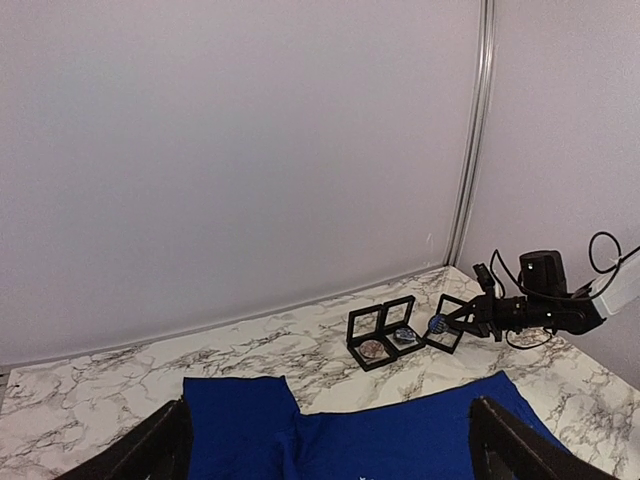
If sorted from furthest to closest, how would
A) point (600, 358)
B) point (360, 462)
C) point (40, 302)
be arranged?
point (600, 358) → point (40, 302) → point (360, 462)

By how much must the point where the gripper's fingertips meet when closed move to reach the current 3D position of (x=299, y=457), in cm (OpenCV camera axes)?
(-3.7, 22.6, 29.3)

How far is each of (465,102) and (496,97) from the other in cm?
8.6

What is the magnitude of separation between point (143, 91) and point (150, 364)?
45.5 cm

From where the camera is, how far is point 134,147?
45.9 cm

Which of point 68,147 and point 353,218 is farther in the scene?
point 353,218

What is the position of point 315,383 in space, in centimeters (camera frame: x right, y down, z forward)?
(-1.8, 22.4, 52.1)

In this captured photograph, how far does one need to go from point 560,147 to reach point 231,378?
0.820m

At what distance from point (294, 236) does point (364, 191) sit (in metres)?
0.181

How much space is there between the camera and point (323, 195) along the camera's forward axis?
670 mm

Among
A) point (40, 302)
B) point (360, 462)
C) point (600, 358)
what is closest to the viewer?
point (360, 462)

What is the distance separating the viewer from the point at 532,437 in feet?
0.206

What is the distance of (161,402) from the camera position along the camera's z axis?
0.447m

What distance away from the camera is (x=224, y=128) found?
522mm

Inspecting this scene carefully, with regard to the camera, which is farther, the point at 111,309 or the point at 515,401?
the point at 111,309

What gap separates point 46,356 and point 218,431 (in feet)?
1.315

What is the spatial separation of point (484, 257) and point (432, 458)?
2.037 ft

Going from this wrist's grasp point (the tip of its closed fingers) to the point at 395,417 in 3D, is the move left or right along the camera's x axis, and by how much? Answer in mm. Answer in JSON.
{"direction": "right", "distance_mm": 103}

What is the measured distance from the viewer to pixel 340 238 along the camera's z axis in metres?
0.734

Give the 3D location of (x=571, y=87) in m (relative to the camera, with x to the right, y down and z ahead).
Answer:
(0.541, -0.350, 0.552)

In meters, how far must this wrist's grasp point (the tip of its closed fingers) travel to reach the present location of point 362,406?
0.438

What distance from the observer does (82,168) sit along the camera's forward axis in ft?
1.398

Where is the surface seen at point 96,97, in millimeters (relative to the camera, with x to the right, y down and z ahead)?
(-350, -226, 396)

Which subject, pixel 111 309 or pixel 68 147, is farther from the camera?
pixel 111 309

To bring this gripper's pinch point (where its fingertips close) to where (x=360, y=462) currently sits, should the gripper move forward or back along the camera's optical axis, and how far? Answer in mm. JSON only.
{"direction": "forward", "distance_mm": 293}

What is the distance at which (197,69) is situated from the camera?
459 millimetres

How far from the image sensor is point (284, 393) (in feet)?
1.605
